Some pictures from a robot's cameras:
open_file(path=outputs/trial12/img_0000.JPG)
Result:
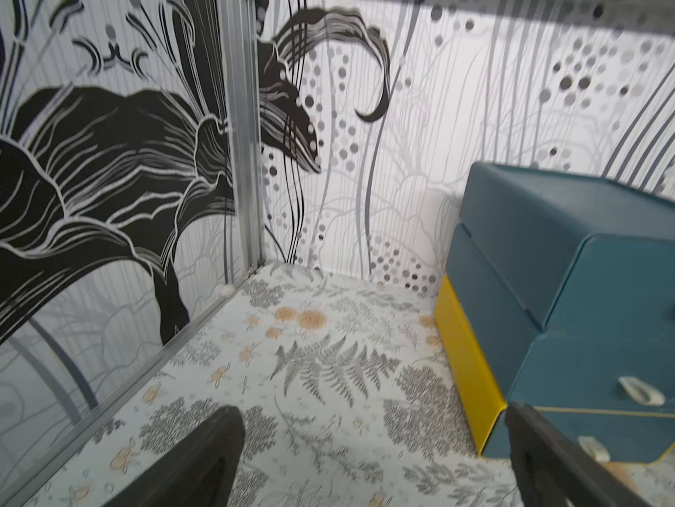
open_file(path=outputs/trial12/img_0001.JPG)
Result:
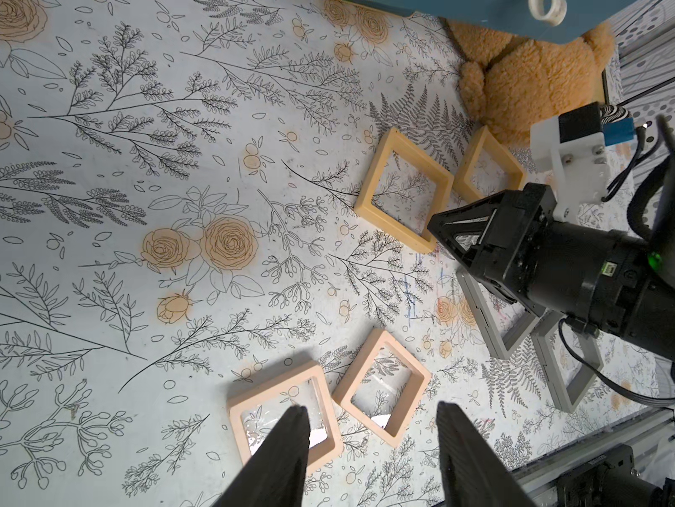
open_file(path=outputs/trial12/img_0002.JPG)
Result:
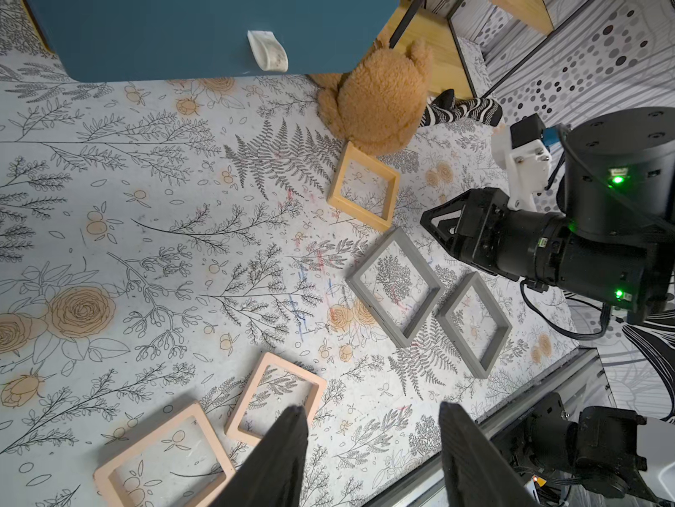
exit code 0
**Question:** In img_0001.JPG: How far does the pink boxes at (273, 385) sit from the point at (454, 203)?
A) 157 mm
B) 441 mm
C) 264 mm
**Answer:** C

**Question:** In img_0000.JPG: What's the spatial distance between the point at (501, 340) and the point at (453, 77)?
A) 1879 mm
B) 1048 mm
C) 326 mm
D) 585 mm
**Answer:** C

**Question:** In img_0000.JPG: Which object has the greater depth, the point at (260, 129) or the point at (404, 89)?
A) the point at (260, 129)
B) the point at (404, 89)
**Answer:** A

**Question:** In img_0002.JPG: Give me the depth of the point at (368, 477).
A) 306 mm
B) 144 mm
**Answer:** A

